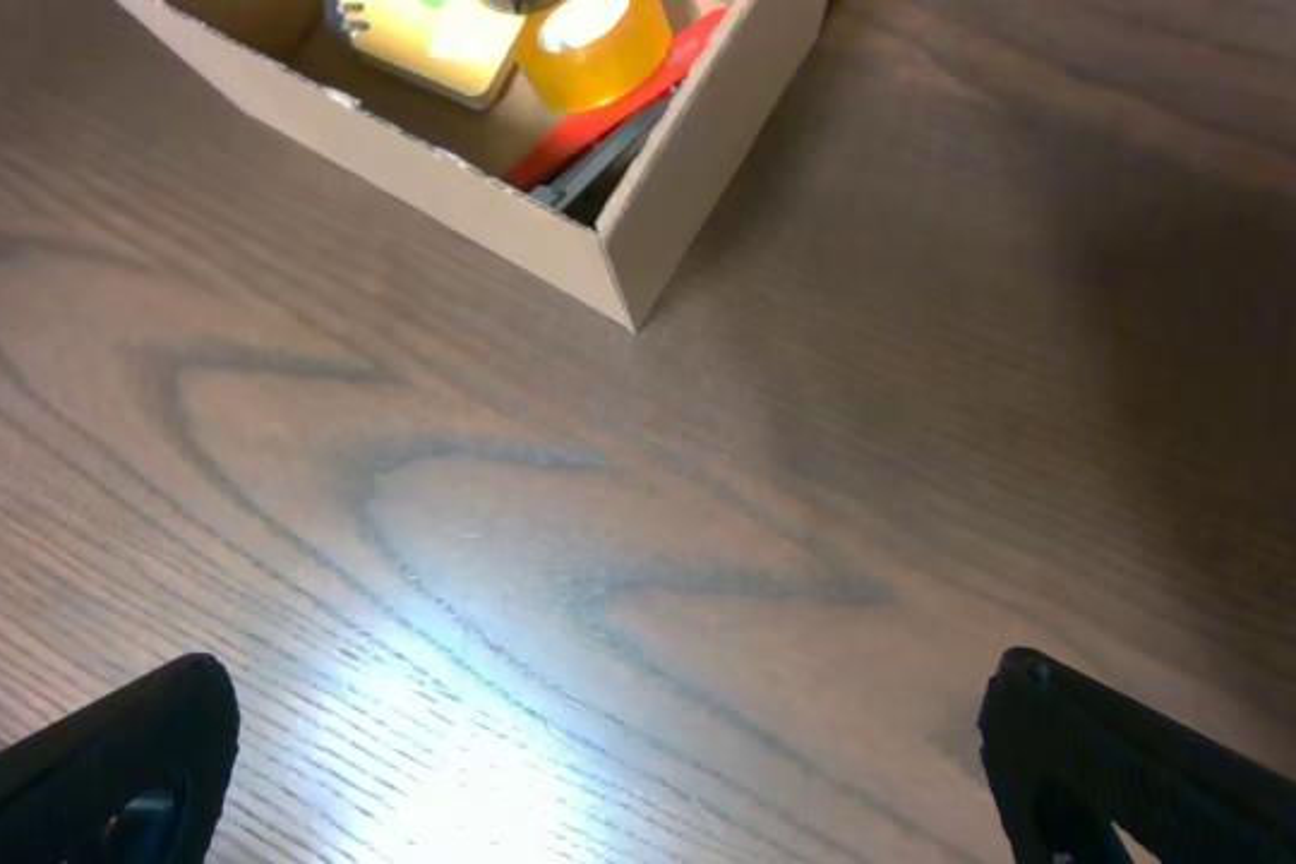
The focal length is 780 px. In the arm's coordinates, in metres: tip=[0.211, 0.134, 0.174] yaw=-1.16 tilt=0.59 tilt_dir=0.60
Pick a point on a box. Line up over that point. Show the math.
Box: pixel (298, 85)
Going straight down, the gripper lands at: (668, 604)
Error right in the image ≈ -0.094 m
Error up in the image ≈ 0.145 m
Image right, in the arm's axes = (cos(yaw), sin(yaw)) = (cos(-1.16), sin(-1.16)) = (0.399, -0.917)
Image up, in the arm's axes = (-sin(yaw), cos(yaw)) = (0.917, 0.399)
Move = error right × image right + error up × image up = -0.094 × (0.399, -0.917) + 0.145 × (0.917, 0.399) = (0.095, 0.144) m
Goal = tip + move = (0.211, 0.134) + (0.095, 0.144) = (0.306, 0.278) m
Length of the move = √(0.095² + 0.144²) = 0.173 m
Lined up already (within 0.02 m)? 0.173 ≥ 0.02, so no
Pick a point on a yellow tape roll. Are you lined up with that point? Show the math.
Yellow tape roll: pixel (596, 39)
Going straight down, the gripper lands at: (668, 604)
Error right in the image ≈ -0.019 m
Error up in the image ≈ 0.186 m
Image right, in the arm's axes = (cos(yaw), sin(yaw)) = (cos(-1.16), sin(-1.16)) = (0.399, -0.917)
Image up, in the arm's axes = (-sin(yaw), cos(yaw)) = (0.917, 0.399)
Move = error right × image right + error up × image up = -0.019 × (0.399, -0.917) + 0.186 × (0.917, 0.399) = (0.163, 0.092) m
Goal = tip + move = (0.211, 0.134) + (0.163, 0.092) = (0.374, 0.226) m
Length of the move = √(0.163² + 0.092²) = 0.187 m
Lined up (within 0.02 m)? 0.187 ≥ 0.02, so no
